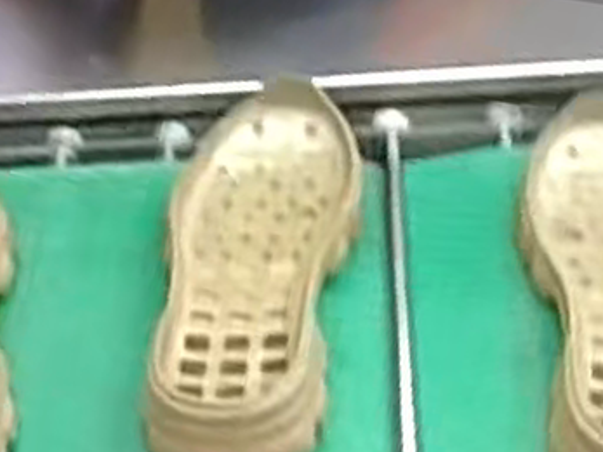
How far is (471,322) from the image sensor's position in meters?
0.722

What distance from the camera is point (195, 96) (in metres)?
0.807

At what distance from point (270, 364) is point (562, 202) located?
7.74 inches

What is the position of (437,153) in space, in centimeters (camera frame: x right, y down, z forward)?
(8.2, -4.4, 81.7)

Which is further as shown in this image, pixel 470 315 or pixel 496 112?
pixel 496 112

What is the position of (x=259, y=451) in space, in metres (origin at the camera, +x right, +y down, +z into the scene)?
(-0.020, 0.106, 0.625)

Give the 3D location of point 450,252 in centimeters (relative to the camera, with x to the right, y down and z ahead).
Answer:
(8.4, 1.5, 76.0)

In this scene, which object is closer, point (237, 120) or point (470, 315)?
point (470, 315)

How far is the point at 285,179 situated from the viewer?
0.775 meters

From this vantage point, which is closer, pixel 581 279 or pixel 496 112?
pixel 581 279

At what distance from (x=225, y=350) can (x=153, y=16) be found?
36.8cm

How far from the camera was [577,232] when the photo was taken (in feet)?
2.373

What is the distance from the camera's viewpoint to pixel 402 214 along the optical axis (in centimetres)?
77.8

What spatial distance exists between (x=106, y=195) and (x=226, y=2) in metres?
0.241

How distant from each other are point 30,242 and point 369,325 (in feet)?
0.674

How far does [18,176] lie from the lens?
814 mm

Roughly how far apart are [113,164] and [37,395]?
0.198 metres

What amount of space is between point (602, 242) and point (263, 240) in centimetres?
18.3

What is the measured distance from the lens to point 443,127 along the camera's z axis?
831mm

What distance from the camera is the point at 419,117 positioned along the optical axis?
0.836m

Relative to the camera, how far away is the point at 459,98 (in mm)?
850
